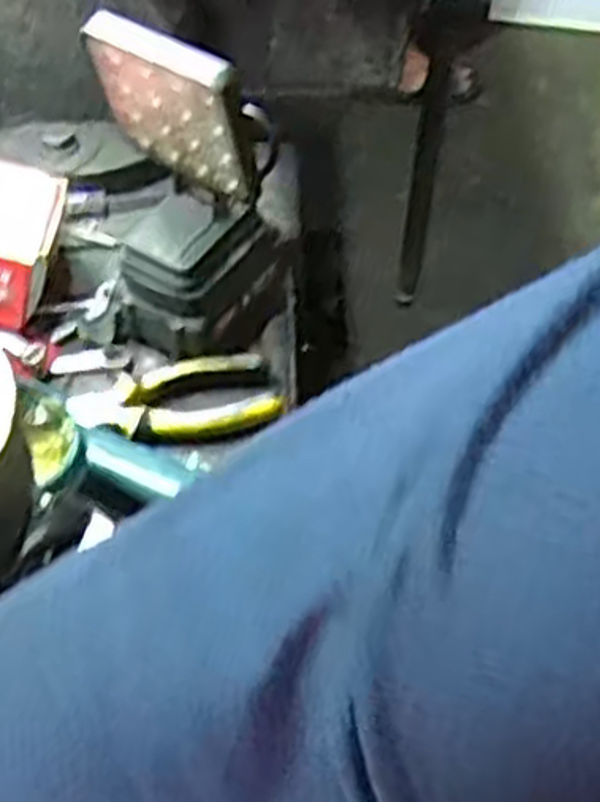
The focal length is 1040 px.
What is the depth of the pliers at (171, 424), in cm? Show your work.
Edge pixels: (72, 416), (269, 372)
Real size across the view ~ 13.1 cm
Size in the image = sqrt((269 - 72)**2 + (416 - 372)**2) = 202 px
Distance from the camera = focal length * real size / size in the image = 1040 * 13.1 / 202 = 67.4 cm
